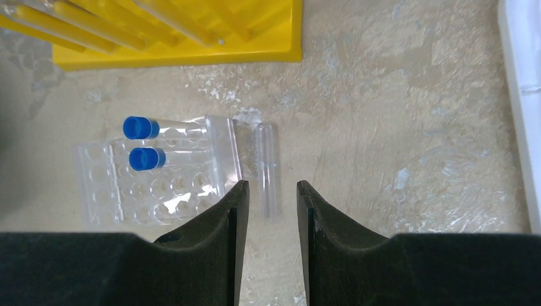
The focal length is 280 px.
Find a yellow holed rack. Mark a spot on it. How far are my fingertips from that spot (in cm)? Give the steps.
Where the fingertips would meet: at (272, 186), depth ≈ 15.0 cm
Yellow holed rack: at (104, 33), depth ≈ 19.2 cm
Ahead = object depth − fingertip depth = 19.2 − 15.0 = 4.2 cm
Right of the fingertips ≈ -12.0 cm
Down from the fingertips ≈ -10.3 cm
Total distance = √(ahead² + right² + down²) = √(4.2² + (-12.0)² + (-10.3)²) = 16.4 cm
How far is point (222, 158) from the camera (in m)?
0.227
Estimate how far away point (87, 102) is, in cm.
26.4
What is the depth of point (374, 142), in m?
0.198
